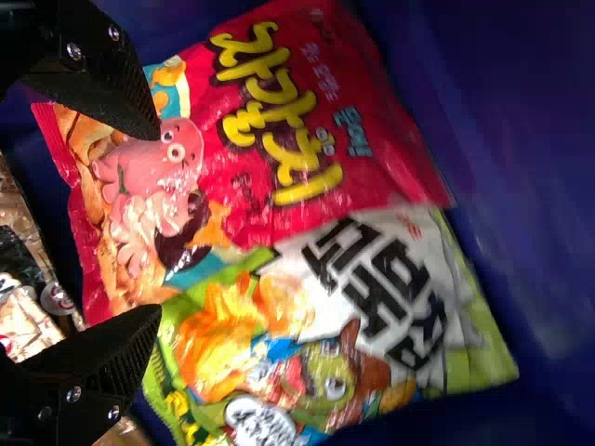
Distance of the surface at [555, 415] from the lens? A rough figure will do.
20 centimetres
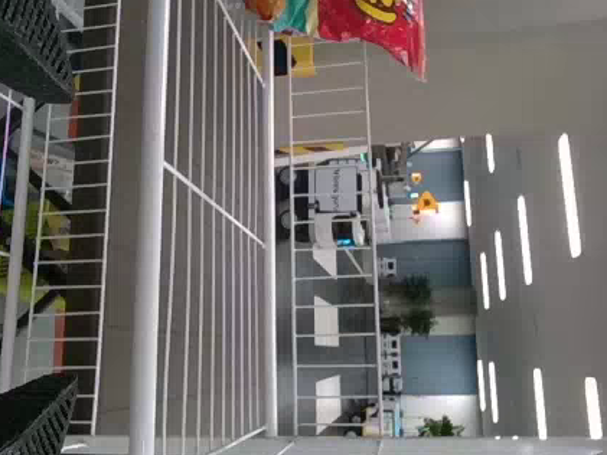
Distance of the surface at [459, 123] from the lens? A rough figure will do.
222 centimetres
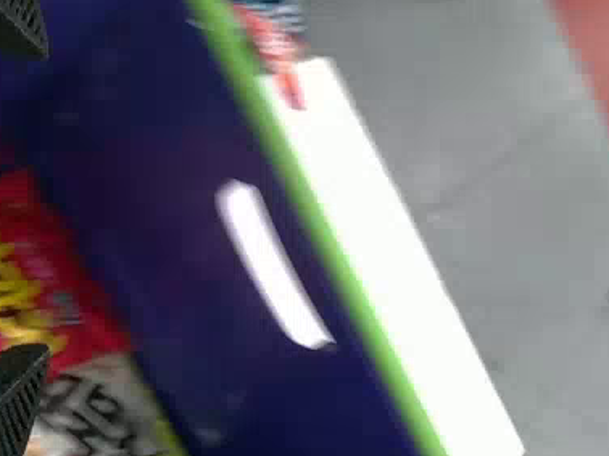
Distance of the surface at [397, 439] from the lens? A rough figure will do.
36 centimetres
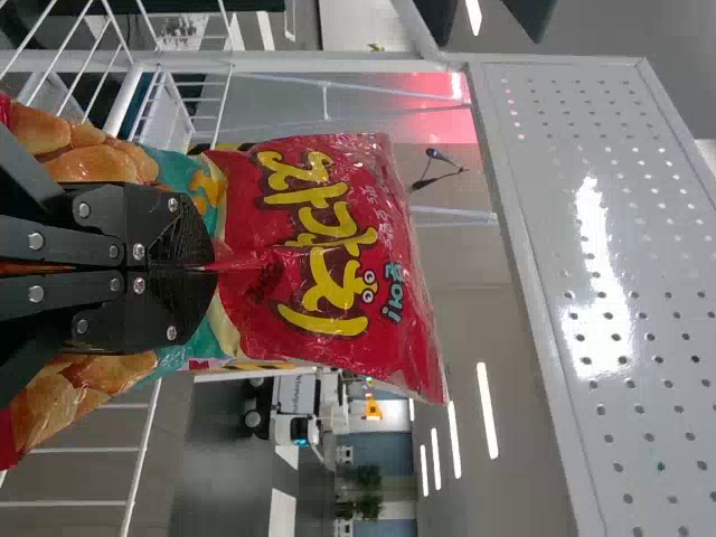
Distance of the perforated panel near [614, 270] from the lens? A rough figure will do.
32 centimetres
